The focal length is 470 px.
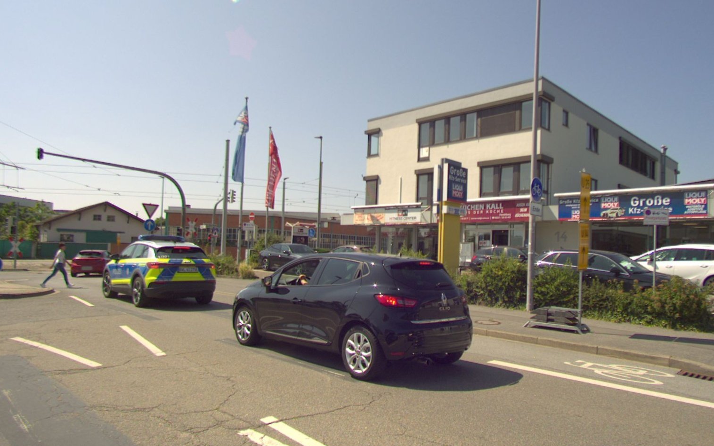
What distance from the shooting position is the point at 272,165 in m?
27.4

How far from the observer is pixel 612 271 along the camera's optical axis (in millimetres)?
11230

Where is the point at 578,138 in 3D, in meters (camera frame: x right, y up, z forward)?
(13.99, 5.20, 29.43)

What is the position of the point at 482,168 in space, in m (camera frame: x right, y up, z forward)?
(7.55, 3.18, 28.05)

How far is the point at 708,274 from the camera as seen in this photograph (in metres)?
15.6

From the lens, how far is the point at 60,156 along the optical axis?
2739 cm

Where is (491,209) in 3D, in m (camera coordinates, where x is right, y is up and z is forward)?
(7.21, 0.71, 24.87)

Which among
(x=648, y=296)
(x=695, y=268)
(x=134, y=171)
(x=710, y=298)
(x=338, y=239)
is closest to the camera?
(x=710, y=298)

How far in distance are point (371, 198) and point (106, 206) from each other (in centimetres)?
4582

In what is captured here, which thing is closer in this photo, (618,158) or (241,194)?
(241,194)

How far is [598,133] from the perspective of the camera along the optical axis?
3180cm

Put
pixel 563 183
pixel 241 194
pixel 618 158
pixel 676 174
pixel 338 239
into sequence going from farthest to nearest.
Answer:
pixel 338 239
pixel 676 174
pixel 618 158
pixel 563 183
pixel 241 194

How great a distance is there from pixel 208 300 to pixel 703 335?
10.9 m

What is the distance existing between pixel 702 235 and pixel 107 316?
97.9 feet

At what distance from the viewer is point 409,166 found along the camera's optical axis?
32.6 m

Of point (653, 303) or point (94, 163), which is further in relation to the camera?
point (94, 163)

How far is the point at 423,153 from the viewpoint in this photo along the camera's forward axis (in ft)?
105

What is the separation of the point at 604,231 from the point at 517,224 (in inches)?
344

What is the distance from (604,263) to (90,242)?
219ft

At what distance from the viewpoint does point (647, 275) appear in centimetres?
1113

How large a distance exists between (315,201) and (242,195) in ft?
49.9

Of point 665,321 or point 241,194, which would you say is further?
point 241,194

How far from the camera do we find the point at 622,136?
115 ft
